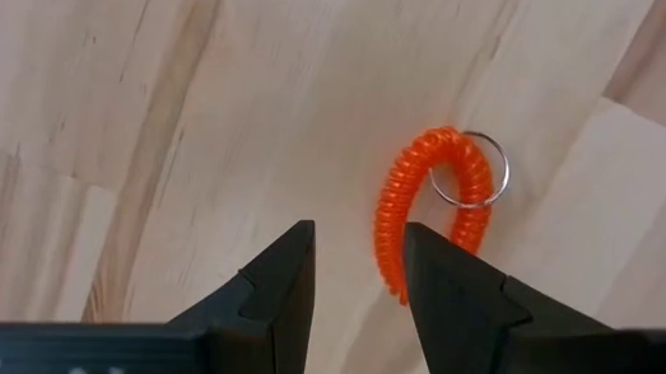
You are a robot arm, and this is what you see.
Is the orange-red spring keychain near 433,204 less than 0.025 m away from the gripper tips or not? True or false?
false
